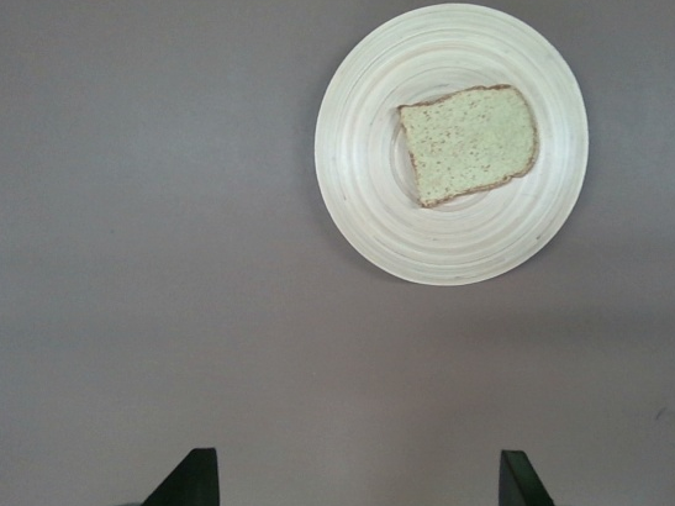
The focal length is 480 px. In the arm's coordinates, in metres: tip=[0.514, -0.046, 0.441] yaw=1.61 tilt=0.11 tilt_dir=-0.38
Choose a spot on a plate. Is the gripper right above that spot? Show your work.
Plate: at (367, 182)
Going straight down, the gripper lands at: (396, 280)
Error right in the image ~ -0.031 m
Error up in the image ~ 0.121 m
Image right, in the arm's axes = (cos(yaw), sin(yaw)) = (cos(1.61), sin(1.61)) = (-0.039, 0.999)
Image up, in the arm's axes = (-sin(yaw), cos(yaw)) = (-0.999, -0.039)
Move = error right * image right + error up * image up = -0.031 * (-0.039, 0.999) + 0.121 * (-0.999, -0.039) = (-0.120, -0.036) m
Target = tip + move = (0.514, -0.046) + (-0.120, -0.036) = (0.394, -0.082) m
Length of the move = sqrt((-0.120)**2 + (-0.036)**2) = 0.125 m
Lined up (within 0.02 m)? 0.125 >= 0.02, so no
